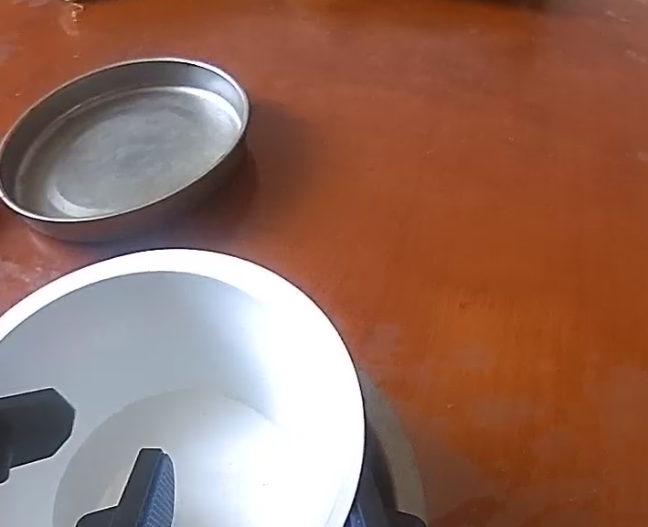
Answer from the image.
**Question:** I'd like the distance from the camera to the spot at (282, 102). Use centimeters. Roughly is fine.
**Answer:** approximately 32 cm

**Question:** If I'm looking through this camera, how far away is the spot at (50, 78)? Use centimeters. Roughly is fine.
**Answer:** approximately 35 cm

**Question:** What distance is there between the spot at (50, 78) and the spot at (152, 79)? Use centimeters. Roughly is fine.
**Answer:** approximately 10 cm

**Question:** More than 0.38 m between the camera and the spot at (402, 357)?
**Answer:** no

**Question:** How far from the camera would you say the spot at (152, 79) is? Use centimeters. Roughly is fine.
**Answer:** approximately 32 cm

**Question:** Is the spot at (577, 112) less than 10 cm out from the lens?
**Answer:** no

